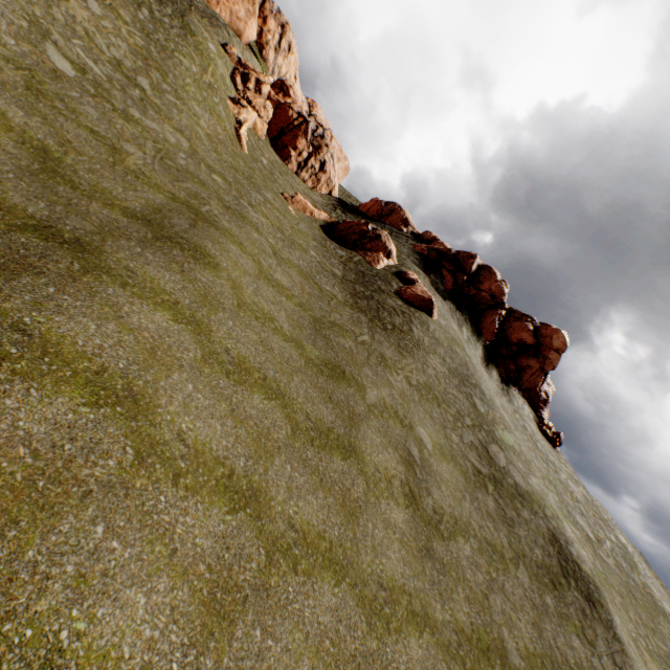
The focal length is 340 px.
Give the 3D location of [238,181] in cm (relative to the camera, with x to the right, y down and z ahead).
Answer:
(-564, -893, 1952)

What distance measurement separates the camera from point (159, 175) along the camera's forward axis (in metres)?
13.2

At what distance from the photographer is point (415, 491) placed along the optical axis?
11.7 m

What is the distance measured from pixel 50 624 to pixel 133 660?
3.58 ft

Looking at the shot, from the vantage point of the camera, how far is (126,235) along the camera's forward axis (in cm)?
902

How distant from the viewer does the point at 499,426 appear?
2020cm

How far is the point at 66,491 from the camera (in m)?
4.31

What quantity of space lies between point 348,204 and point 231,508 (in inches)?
1575

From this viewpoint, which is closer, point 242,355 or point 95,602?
point 95,602

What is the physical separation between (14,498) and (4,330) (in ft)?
8.34

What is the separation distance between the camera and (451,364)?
20891 mm

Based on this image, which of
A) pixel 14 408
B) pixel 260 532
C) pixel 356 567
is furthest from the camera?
pixel 356 567

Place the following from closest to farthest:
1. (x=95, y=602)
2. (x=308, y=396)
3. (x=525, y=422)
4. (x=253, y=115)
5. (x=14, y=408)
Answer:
(x=95, y=602), (x=14, y=408), (x=308, y=396), (x=253, y=115), (x=525, y=422)

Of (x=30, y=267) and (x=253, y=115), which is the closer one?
(x=30, y=267)

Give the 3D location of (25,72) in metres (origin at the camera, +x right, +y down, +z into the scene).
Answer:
(-10.09, -8.56, 10.93)

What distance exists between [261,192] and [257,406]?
1743cm

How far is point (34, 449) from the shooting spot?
14.1 ft

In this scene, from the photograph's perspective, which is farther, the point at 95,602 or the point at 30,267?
the point at 30,267

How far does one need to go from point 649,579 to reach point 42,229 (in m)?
67.2

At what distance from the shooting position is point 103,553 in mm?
4215

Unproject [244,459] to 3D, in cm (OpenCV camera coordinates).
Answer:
(-193, 264, 714)

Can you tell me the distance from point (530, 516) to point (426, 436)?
21.3ft

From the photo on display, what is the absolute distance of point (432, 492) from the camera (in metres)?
12.4
